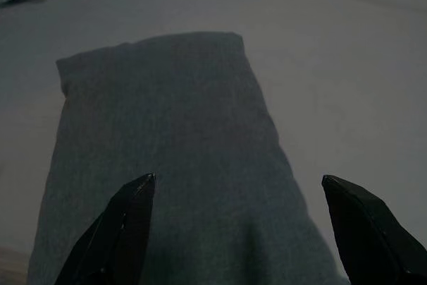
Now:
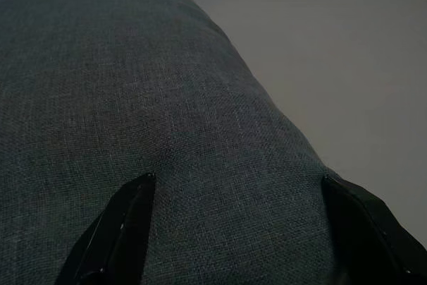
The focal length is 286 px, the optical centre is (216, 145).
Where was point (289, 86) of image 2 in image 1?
[314, 131]
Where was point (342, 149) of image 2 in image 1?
hidden
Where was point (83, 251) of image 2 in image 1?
on the gripper
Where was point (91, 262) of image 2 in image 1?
on the gripper
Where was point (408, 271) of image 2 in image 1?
on the gripper
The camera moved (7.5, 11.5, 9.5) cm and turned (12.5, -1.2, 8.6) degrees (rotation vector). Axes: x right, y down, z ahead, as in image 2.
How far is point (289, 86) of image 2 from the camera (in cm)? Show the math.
In image 1: (314, 131)
Lens distortion: small
Corrected for the turn = (314, 131) rotated by (-12.5, 1.2, -8.6) degrees = (323, 178)
Disparity in y = 178 - 86 = 92 px
Pixels from centre = 178 - 145 = 33 px
Depth = (focal length * move down - pixels from centre * move ahead) / disparity = (286 * 11.5 - 33 * 9.5) / 92 = (3289 - 313.5) / 92 = 2975.5 / 92 = 32.3 cm
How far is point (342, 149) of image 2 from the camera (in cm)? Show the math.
In image 1: hidden, so can't triangulate
Estimated depth ≈ 22.7 cm
